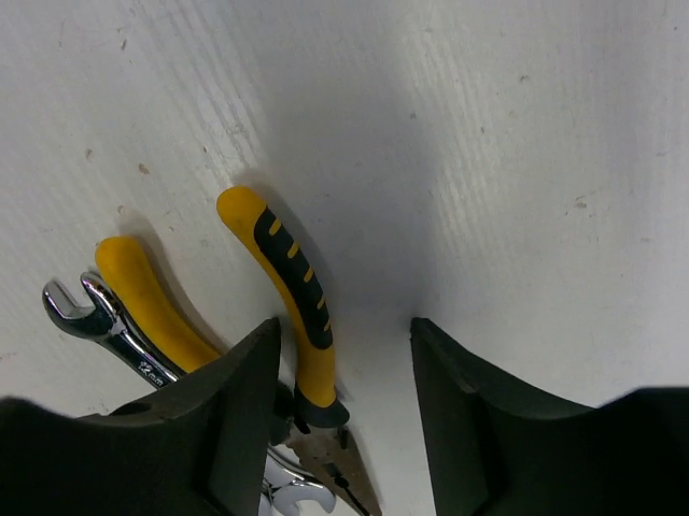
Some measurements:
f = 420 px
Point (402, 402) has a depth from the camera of 17 cm.
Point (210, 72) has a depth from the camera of 11 cm.
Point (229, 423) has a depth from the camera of 8 cm.
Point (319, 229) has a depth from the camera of 13 cm.
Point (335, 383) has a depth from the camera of 16 cm.
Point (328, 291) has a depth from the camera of 14 cm.
